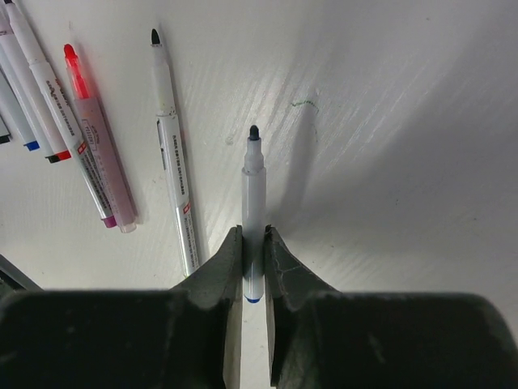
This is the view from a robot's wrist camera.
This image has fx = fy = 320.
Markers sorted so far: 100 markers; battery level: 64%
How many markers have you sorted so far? 100 markers
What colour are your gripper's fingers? Black
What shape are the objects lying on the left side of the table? They are long, thin and roughly cylindrical.
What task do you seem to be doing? I seem to be picking up or moving markers on a pale tabletop.
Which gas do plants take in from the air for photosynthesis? Carbon dioxide
